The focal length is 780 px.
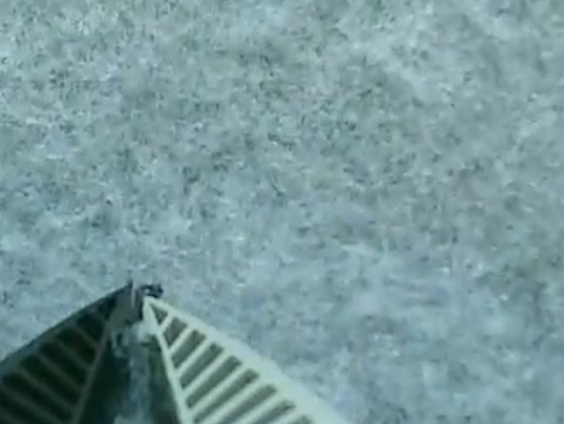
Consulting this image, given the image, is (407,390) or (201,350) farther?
(407,390)

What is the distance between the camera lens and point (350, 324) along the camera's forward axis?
139 mm

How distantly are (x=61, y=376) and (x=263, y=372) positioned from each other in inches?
1.10

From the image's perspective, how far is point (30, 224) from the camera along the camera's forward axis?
0.443ft

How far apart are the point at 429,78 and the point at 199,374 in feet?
0.224

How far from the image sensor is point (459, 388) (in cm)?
14.0

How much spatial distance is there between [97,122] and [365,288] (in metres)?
0.056

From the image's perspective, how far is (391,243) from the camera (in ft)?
0.461

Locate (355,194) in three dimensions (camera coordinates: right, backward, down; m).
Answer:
(0.013, -0.141, -0.003)

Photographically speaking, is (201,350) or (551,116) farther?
(551,116)

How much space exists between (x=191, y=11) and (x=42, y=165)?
0.128 feet

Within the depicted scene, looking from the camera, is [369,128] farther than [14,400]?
Yes

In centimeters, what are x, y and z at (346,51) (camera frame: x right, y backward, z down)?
(1.2, -14.2, -2.9)

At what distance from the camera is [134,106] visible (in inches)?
5.44

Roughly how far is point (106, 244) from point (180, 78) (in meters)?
0.033

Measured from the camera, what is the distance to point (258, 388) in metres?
0.106

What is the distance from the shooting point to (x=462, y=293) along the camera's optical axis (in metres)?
0.141

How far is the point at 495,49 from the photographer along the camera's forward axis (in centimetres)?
14.4

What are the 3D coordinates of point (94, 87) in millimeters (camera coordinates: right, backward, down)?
(-34, -138, -23)

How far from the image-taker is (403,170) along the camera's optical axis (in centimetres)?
14.2
